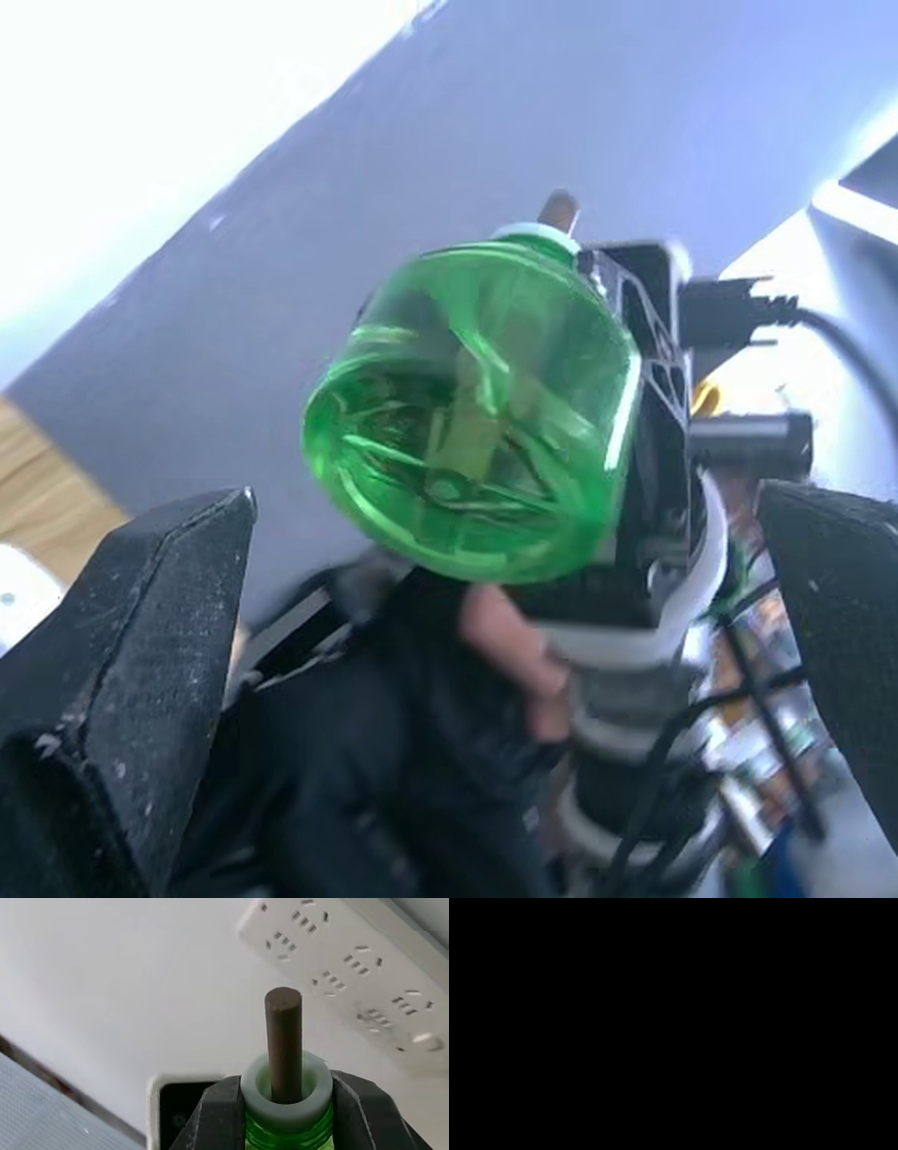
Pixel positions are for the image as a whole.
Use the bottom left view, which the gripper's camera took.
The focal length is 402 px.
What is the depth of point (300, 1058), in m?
0.085
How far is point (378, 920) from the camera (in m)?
0.208
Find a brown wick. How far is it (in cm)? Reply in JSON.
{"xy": [283, 1039], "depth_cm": 8.0}
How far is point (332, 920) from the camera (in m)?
0.215
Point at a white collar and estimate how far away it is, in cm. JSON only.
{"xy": [284, 1114], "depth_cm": 8.4}
